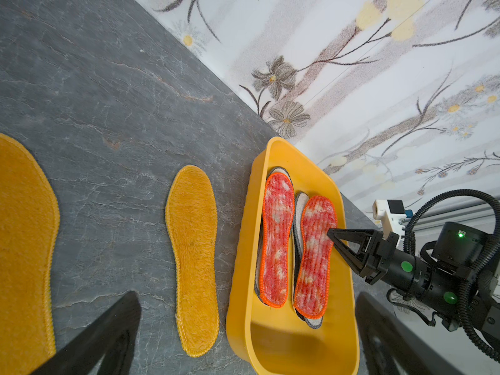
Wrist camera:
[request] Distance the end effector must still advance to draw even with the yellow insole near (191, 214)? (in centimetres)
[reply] 19 centimetres
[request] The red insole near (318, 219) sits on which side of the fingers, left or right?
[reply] Right
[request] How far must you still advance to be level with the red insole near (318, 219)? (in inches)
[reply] 11 inches
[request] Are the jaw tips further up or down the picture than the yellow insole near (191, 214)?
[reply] Down
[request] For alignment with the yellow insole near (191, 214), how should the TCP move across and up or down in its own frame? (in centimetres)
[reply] Left 8 centimetres and down 8 centimetres
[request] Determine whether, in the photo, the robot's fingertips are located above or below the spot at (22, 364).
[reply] Above
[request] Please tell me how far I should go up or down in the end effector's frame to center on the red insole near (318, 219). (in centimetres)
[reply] Down 16 centimetres
